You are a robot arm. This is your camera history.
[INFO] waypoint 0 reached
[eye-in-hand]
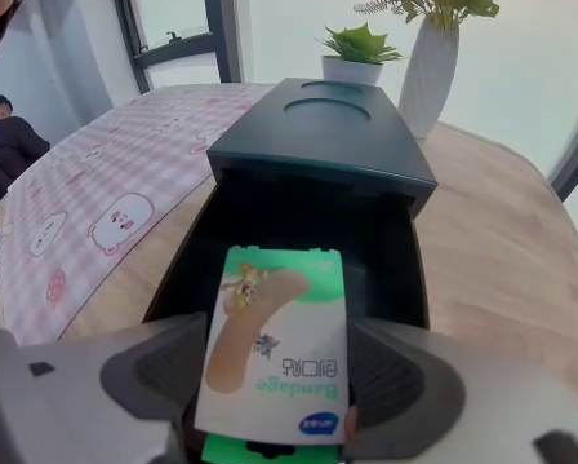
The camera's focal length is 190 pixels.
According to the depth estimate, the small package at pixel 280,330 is 94 mm from the camera.
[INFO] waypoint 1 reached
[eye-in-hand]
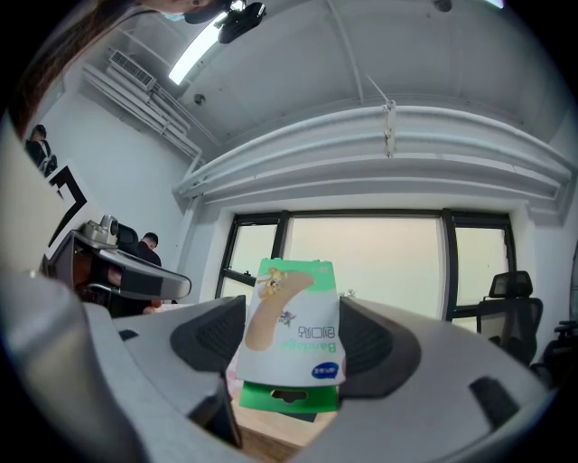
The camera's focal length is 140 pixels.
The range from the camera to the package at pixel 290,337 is 77 mm.
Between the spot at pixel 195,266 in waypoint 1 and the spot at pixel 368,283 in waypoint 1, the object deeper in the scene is the spot at pixel 195,266 in waypoint 1.
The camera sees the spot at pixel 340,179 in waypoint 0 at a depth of 112 mm.
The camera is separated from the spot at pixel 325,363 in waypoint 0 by 84 mm.
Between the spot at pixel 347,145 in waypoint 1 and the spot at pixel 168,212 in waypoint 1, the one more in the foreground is the spot at pixel 347,145 in waypoint 1.
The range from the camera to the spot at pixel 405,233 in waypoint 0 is 106 mm.
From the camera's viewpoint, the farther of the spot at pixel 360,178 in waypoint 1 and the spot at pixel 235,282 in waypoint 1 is the spot at pixel 235,282 in waypoint 1.
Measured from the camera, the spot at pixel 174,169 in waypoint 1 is 1892 mm away.
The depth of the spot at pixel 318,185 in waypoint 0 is 119 mm.
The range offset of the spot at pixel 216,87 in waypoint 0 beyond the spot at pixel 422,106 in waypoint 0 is 262 mm.
